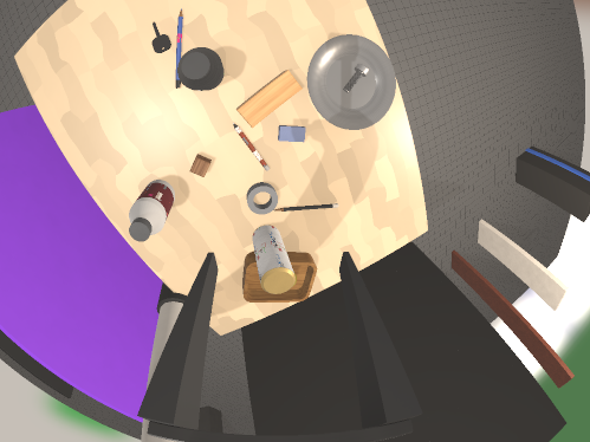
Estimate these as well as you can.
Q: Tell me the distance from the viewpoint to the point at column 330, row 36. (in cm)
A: 34.3 cm
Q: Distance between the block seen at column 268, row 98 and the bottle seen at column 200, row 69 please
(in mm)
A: 139 mm
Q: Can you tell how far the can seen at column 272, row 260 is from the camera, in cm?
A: 38.5 cm
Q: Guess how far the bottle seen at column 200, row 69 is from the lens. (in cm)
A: 22.4 cm
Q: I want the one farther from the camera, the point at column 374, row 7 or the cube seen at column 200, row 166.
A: the point at column 374, row 7
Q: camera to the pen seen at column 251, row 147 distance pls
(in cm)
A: 39.8 cm
